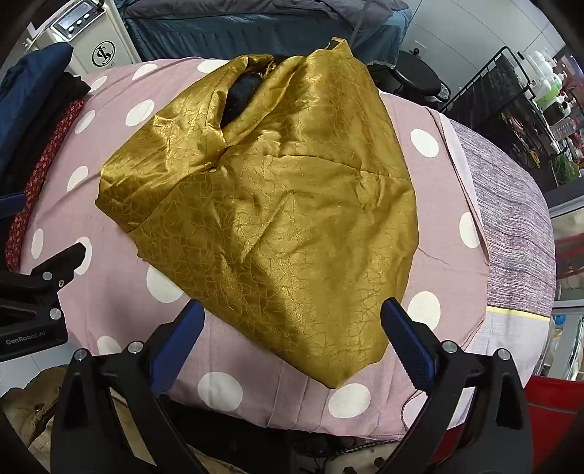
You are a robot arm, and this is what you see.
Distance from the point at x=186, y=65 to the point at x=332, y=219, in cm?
49.2 cm
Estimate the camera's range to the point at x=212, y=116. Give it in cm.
22.9 cm
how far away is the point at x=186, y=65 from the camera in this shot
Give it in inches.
14.2 in
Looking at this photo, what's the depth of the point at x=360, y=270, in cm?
23.0 cm
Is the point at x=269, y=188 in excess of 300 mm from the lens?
no
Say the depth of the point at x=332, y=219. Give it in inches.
8.8 in
